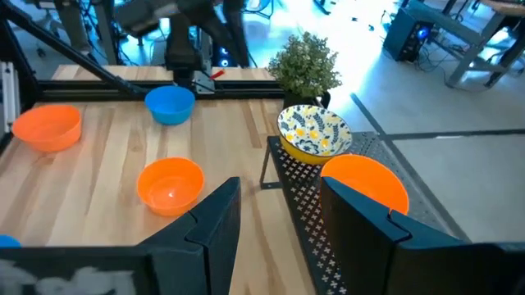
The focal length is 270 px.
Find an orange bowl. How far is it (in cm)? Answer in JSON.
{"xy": [358, 171], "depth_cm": 40.6}
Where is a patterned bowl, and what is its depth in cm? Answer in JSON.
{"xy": [316, 133], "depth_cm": 46.8}
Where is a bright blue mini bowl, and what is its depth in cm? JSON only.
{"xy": [170, 99], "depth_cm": 70.1}
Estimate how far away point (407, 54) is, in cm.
342.8
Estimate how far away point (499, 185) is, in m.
2.005
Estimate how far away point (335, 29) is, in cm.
402.9
